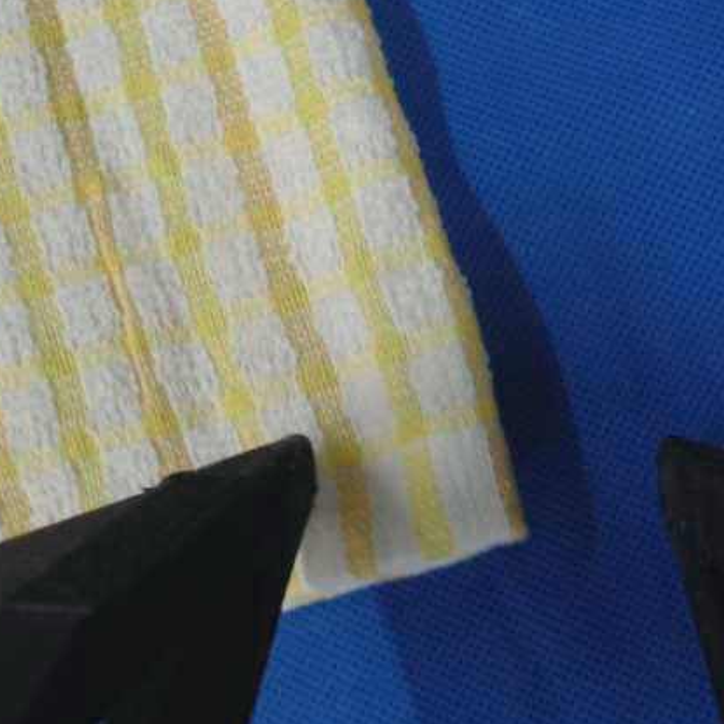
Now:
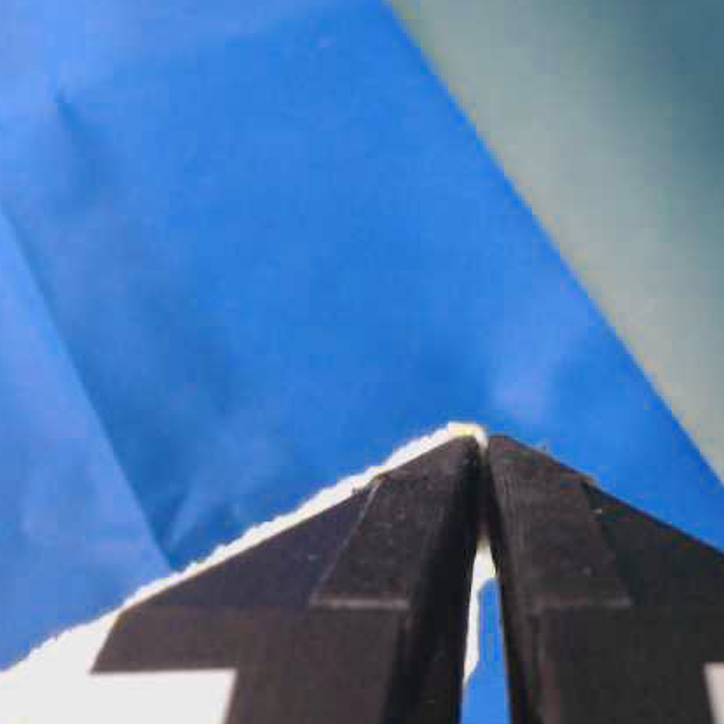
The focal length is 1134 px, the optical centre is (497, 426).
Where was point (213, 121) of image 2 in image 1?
out of view
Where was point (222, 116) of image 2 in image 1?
out of view
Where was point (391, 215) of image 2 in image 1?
out of view
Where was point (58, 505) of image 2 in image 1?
out of view
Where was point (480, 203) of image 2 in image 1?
out of view
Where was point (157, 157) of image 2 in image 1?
out of view
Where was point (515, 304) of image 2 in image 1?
out of view
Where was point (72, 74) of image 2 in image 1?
out of view
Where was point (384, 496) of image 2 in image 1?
on the gripper
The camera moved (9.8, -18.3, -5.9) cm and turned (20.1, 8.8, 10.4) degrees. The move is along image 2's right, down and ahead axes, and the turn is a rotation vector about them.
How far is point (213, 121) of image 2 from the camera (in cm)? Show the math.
Same point in image 1: out of view, so can't triangulate
Depth by eye ≈ 37.5 cm
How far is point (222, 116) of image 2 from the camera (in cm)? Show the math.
Same point in image 1: out of view, so can't triangulate
Depth by eye ≈ 37.6 cm
